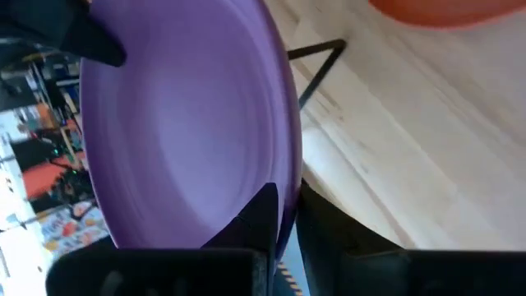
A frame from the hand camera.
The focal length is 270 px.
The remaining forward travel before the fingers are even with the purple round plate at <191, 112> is 6.5 centimetres.
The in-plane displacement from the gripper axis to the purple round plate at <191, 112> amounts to 5.6 centimetres left and 2.1 centimetres up.
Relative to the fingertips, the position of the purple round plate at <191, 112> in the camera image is higher.
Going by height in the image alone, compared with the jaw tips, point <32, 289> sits lower.
